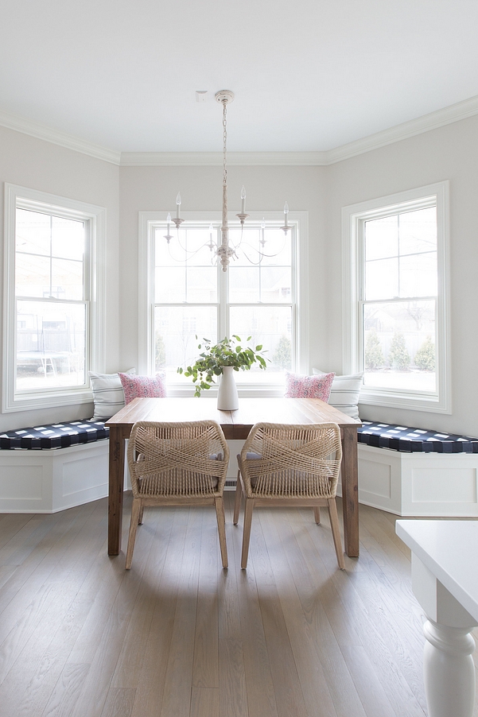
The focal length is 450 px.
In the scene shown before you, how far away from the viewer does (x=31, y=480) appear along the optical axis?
10.4 ft

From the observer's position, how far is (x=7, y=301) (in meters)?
3.33

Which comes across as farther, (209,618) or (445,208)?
(445,208)

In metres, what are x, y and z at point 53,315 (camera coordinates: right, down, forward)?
(-1.55, -0.36, 3.71)

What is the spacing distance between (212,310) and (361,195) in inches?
64.4

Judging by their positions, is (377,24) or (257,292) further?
(257,292)

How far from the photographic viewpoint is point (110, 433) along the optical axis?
245 cm

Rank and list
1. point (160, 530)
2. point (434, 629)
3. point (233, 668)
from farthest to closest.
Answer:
point (160, 530)
point (233, 668)
point (434, 629)

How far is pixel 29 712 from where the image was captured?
142 cm

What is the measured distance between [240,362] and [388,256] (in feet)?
5.92

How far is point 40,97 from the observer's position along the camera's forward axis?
3.08 m

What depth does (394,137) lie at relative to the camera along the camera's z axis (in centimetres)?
359

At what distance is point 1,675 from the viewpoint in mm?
1584

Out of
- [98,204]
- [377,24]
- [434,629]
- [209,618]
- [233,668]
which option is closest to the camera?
[434,629]

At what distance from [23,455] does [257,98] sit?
118 inches

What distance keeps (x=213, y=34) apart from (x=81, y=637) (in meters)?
3.04

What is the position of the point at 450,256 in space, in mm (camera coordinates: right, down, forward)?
(1562, -755, 3314)

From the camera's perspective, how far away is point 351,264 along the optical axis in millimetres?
3936

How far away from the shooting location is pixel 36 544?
2.65 meters

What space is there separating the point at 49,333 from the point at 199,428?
2.12m

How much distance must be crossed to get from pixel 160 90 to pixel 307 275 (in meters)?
1.90

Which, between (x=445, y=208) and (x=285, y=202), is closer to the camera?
(x=445, y=208)

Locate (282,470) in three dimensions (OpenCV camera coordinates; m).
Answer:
(0.22, 0.58, 2.28)
